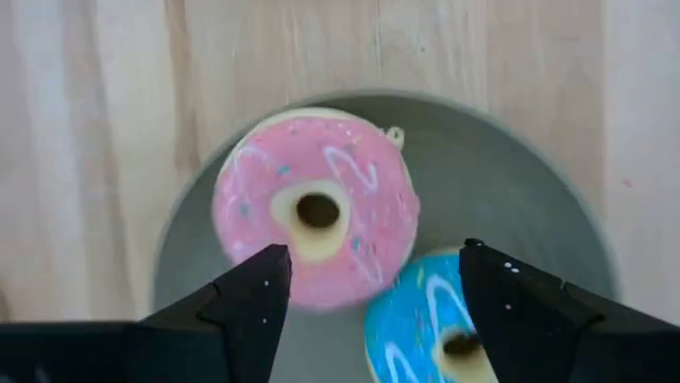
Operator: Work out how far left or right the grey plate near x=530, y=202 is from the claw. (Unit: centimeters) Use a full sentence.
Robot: Relative to the jaws, the side-to-side position of the grey plate near x=530, y=202 is 7 centimeters right.
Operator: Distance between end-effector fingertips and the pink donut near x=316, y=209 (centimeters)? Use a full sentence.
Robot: Right now, the pink donut near x=316, y=209 is 3 centimeters from the gripper tips.
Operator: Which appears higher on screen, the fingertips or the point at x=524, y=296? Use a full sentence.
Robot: The fingertips are higher in the image.
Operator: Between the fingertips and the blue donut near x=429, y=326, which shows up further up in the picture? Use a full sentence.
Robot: The fingertips are further up in the picture.
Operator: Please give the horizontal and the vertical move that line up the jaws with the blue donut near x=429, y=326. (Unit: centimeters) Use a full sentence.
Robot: To line the gripper up with the blue donut near x=429, y=326, it should move 2 centimeters right and 4 centimeters down.
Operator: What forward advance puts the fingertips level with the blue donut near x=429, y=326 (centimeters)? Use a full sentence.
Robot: The remaining forward travel before the fingers are even with the blue donut near x=429, y=326 is 1 centimeter.
